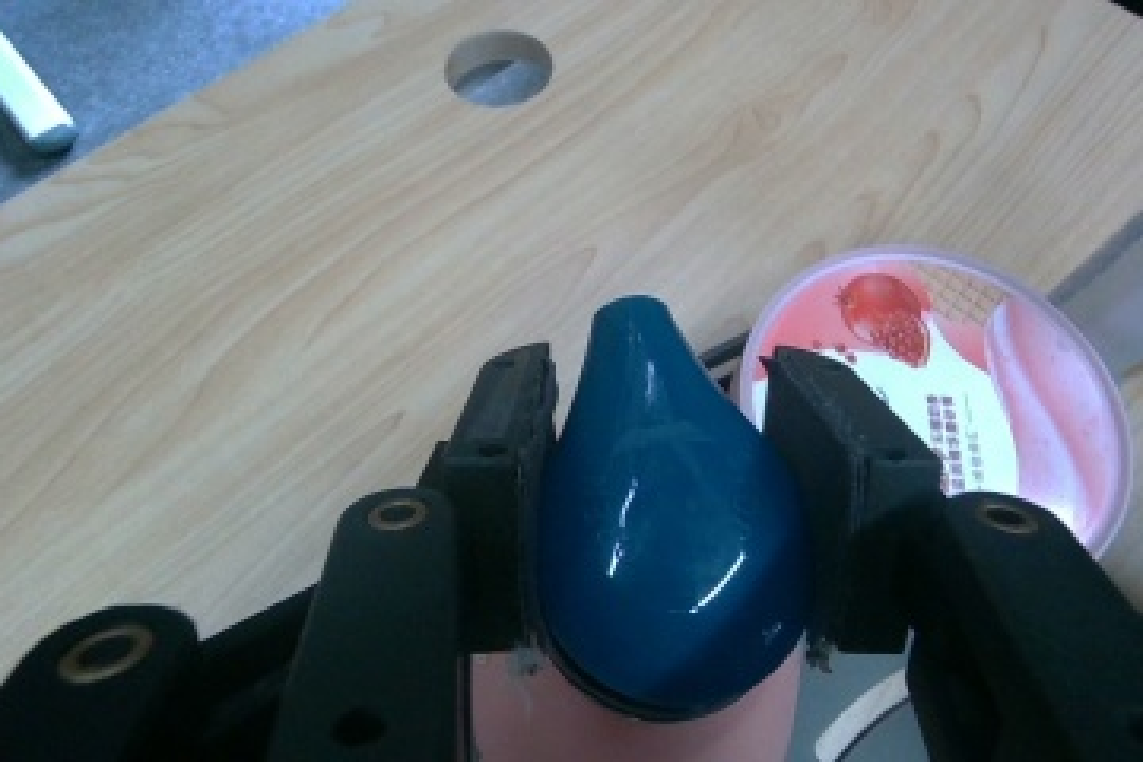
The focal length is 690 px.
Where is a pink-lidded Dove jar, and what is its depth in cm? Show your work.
Location: (976, 360)
Edge pixels: (769, 305), (1127, 443)
Apparent size = √((1127 − 769)² + (443 − 305)²) = 384 px
Physical size ≈ 9.2 cm
Distance = focal length × physical size / apparent size = 690 × 9.2 / 384 = 16.5 cm
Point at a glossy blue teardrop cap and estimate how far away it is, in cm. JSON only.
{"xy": [668, 563], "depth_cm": 8.4}
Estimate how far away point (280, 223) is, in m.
0.279
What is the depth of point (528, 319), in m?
0.261
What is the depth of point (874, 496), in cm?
7.6
